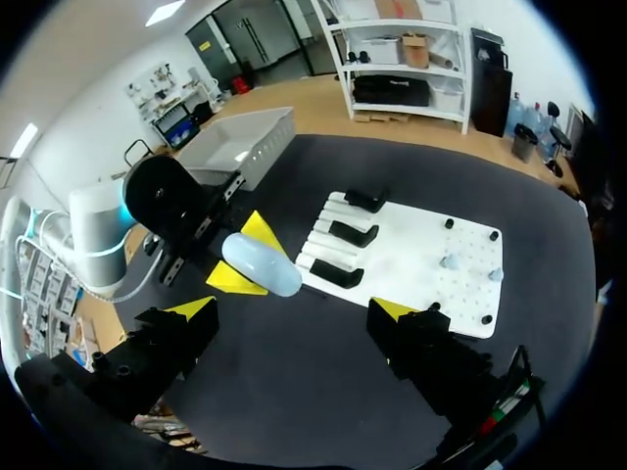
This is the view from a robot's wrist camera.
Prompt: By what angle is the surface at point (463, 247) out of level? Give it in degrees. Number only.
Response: 1

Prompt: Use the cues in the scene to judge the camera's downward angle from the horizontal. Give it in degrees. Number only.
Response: 55

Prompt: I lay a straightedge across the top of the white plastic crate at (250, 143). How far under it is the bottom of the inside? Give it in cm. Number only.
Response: 7.6

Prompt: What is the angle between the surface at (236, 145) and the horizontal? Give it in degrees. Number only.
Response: 3

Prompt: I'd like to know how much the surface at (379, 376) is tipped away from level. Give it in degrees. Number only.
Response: 0

